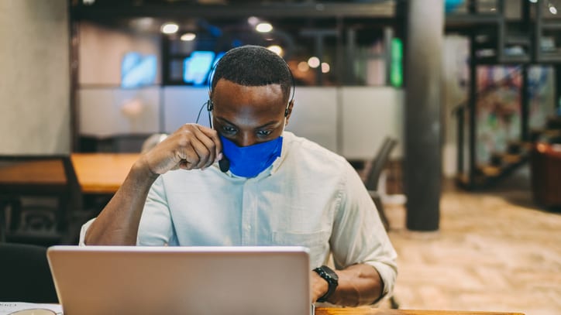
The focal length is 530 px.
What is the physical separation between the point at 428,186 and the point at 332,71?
194 cm

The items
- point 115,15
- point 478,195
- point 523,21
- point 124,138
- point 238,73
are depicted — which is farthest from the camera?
point 478,195

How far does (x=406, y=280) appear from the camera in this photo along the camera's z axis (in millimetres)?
3977

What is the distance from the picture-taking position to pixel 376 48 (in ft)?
28.4

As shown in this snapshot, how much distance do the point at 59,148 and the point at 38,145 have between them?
0.60 meters

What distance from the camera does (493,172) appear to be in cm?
877

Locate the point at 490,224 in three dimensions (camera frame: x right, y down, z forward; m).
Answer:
(2.35, 0.75, 5.96)

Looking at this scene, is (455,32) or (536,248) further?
(455,32)

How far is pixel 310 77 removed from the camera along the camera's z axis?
6094mm

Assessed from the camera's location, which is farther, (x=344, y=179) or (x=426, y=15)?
(x=426, y=15)

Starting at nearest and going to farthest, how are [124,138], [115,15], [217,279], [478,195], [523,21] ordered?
1. [217,279]
2. [124,138]
3. [115,15]
4. [523,21]
5. [478,195]

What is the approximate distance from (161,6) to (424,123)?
304cm

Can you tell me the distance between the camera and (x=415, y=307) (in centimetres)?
344

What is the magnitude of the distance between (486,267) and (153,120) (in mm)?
3718

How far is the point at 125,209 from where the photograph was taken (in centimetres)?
122

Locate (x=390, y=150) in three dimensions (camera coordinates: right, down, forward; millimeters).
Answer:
(838, -53, 4055)

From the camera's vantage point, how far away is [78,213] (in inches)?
111

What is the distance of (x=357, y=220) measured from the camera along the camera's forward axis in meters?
1.42

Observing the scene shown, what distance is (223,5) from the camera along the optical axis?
18.8ft

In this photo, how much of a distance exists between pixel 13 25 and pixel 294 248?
4283 millimetres

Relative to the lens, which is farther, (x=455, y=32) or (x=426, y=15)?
(x=455, y=32)

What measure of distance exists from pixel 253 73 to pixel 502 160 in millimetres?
8742

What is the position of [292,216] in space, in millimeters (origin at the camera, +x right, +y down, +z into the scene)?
(31, 151, 1369)
